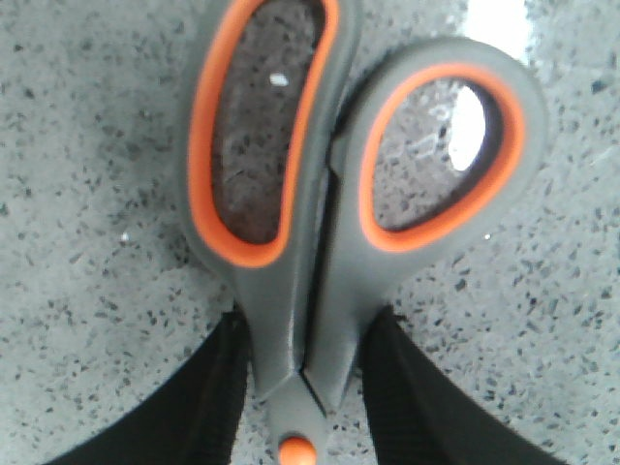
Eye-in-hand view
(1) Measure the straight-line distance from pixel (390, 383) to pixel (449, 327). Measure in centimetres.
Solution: ~2.7 cm
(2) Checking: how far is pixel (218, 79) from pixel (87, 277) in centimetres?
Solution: ~6.2 cm
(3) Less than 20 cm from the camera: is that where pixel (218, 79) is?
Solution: yes
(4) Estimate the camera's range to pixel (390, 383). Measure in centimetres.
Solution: ~10.0 cm
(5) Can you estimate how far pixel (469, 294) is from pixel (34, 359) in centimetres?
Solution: ~11.6 cm
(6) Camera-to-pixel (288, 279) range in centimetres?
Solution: ~10.7 cm
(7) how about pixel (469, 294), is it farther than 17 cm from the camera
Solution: no
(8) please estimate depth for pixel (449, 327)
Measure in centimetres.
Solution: ~11.9 cm
